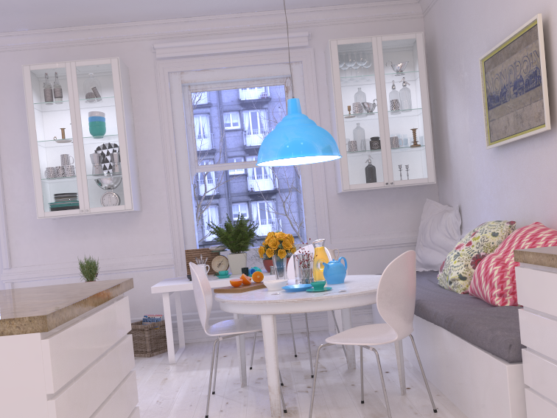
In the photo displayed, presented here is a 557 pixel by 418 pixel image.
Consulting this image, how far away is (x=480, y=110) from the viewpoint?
4.78m

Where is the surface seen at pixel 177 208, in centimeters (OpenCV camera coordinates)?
(-92, -1, 601)

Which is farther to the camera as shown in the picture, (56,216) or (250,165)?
(250,165)

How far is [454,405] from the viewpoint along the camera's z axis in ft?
10.9

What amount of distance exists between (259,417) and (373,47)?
348 cm

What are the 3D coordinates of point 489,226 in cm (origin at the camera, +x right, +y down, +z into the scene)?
(133, 11, 411)

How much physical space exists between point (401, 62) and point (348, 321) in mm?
2494

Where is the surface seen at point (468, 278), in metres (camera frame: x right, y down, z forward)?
(1.17, 0.43, 4.00)

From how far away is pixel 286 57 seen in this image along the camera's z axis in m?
6.05

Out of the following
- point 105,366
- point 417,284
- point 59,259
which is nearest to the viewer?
point 105,366

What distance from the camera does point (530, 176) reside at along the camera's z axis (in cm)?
398

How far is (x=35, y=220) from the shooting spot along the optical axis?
5973mm

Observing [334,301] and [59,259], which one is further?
[59,259]

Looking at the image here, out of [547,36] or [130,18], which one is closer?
[547,36]

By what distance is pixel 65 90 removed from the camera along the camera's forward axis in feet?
18.4

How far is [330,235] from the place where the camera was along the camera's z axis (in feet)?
19.8

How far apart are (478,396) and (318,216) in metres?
3.24

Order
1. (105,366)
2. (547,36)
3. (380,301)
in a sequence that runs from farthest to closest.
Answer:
1. (547,36)
2. (380,301)
3. (105,366)

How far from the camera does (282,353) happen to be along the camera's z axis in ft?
16.6

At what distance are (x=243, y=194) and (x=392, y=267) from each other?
652 cm

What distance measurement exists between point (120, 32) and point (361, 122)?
92.0 inches

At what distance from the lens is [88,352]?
2096mm

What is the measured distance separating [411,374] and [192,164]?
9.96ft
